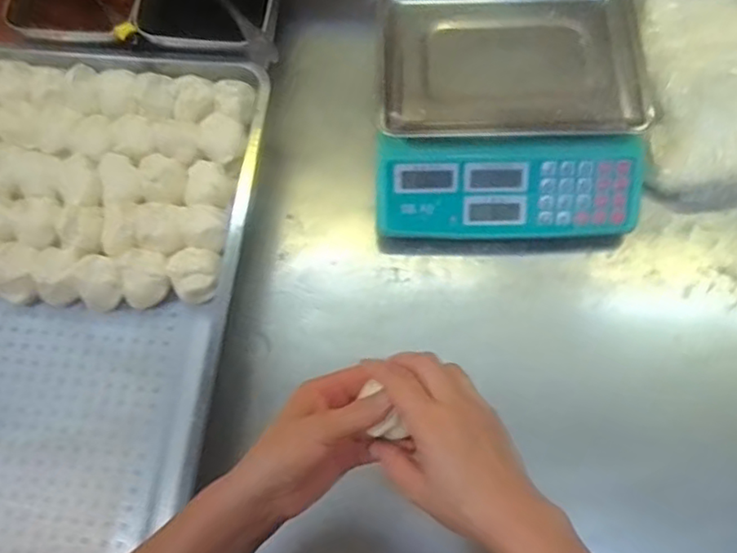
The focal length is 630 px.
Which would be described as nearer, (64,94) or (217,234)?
(217,234)

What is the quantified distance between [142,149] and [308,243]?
0.192 metres

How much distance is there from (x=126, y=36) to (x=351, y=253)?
0.319 m

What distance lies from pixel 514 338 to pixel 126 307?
0.394 meters

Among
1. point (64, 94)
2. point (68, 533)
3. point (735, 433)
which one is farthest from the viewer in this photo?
point (64, 94)

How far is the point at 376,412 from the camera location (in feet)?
1.362

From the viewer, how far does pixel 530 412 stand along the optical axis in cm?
65.9

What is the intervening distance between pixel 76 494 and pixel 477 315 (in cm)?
41.7

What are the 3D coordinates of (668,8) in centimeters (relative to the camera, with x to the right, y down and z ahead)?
(34.5, -30.6, 72.9)

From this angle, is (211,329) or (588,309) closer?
(211,329)

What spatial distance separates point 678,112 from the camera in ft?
2.278

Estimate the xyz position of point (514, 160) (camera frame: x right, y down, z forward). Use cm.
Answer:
(14.8, -11.6, 63.4)

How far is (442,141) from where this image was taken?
630 millimetres

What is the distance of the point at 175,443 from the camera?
0.556 meters

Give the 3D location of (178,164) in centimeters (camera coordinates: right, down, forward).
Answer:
(-19.2, -11.2, 64.6)

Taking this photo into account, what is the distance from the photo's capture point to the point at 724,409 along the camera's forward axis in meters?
0.608

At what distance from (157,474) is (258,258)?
23.9 centimetres

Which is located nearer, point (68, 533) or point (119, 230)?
point (68, 533)

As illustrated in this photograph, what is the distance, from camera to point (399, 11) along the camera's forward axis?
0.660 metres

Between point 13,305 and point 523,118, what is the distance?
536 millimetres

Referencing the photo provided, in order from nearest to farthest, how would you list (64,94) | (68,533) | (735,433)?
(68,533) → (735,433) → (64,94)

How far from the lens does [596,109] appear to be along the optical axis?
2.050 feet

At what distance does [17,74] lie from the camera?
26.63 inches
